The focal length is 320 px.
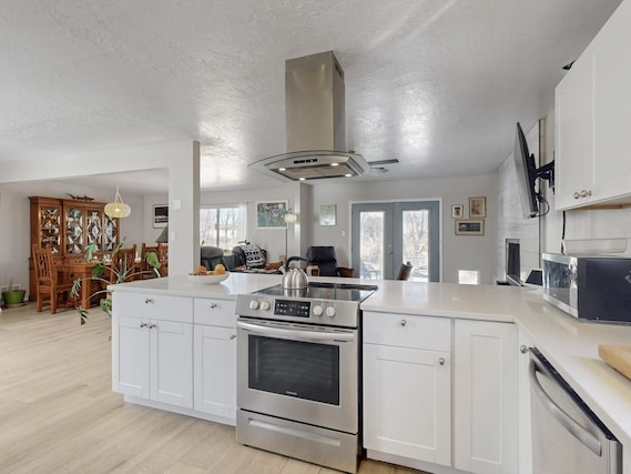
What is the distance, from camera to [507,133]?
3354mm

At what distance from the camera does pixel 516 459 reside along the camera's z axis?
141 centimetres

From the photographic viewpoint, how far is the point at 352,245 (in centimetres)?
668

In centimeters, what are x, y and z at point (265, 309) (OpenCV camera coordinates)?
(-28, 40, 181)

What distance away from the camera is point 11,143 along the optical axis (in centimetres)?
383

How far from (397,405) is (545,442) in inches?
27.8

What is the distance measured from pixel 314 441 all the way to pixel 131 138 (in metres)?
3.48

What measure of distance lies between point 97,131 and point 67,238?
4.51 metres

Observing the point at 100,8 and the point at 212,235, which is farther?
the point at 212,235

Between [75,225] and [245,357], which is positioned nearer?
[245,357]

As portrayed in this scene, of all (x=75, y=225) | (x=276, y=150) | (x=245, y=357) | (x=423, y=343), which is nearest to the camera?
(x=423, y=343)

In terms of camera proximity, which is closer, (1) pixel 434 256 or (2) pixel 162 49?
(2) pixel 162 49

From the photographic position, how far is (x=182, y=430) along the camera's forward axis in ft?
6.86

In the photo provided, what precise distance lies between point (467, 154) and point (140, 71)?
3.83 meters

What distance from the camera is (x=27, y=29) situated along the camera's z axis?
1.74m

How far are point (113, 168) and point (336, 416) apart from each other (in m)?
3.94

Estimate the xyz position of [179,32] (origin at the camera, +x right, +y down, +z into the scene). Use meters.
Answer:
(-0.72, -1.08, 1.74)

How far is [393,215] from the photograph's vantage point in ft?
20.8

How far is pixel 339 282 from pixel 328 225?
4.58 m

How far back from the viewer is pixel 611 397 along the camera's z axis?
70 cm

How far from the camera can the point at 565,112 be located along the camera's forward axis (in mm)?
1583

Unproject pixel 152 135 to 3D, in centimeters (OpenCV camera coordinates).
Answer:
(-173, -107, 349)

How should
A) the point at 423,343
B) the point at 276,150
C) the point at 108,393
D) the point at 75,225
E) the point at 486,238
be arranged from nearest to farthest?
the point at 423,343
the point at 108,393
the point at 276,150
the point at 486,238
the point at 75,225
